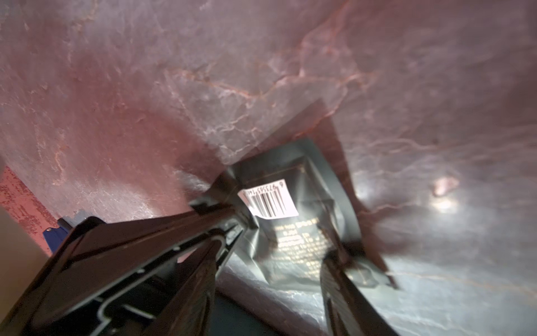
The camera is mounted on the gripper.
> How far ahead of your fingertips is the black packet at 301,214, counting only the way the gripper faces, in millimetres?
9
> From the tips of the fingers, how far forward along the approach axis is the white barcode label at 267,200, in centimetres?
1.6
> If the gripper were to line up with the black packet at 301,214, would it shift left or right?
right
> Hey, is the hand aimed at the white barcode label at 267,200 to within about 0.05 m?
Yep.
